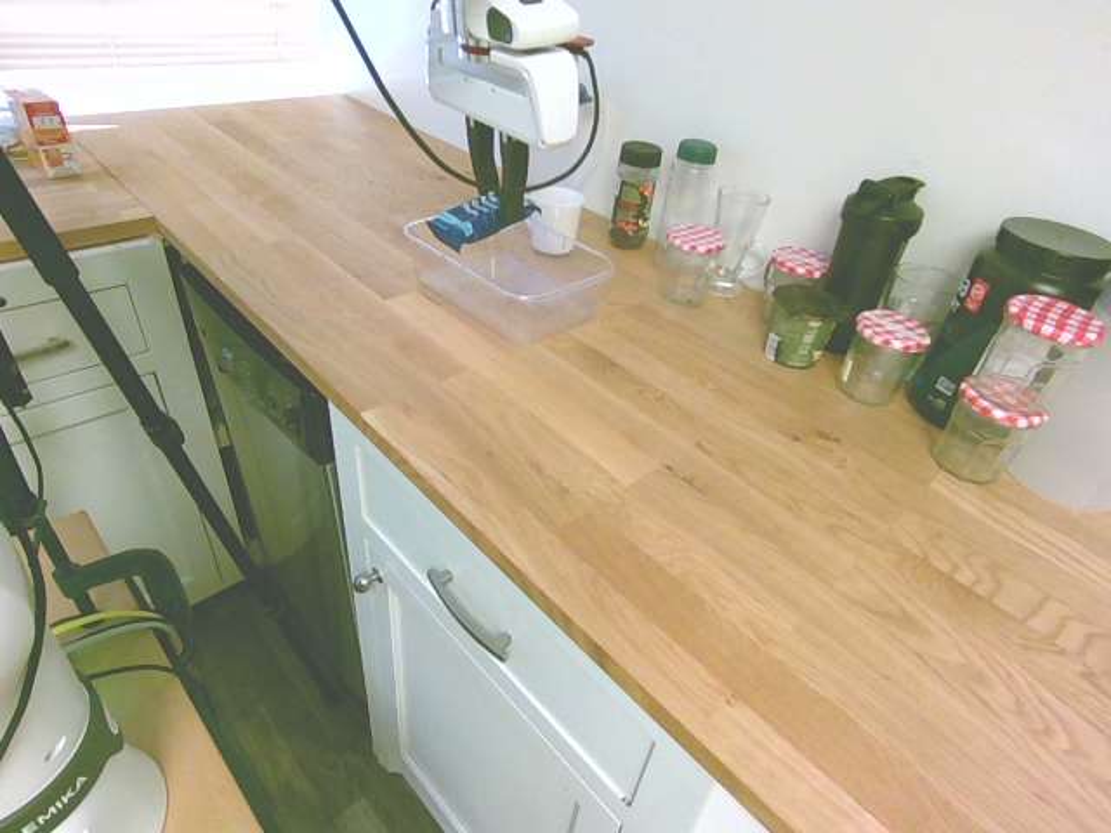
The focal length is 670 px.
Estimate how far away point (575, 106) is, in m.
0.57
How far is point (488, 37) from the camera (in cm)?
55.0
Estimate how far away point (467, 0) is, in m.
0.55
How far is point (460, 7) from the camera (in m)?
0.55
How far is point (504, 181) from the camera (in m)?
0.66
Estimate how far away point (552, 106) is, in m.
0.56
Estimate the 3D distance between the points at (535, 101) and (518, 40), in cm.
4.6
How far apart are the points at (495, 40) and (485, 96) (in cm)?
7.2
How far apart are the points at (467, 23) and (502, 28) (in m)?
0.04
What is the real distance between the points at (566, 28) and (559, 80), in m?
0.04
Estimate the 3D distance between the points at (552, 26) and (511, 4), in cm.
4.0
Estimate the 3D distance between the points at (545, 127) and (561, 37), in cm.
6.8
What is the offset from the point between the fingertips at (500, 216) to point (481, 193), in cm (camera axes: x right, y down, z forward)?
-1.9, -2.1, -0.9
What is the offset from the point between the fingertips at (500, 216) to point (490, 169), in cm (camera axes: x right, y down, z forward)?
-0.9, -4.1, -2.2
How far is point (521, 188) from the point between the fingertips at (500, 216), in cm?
4.8
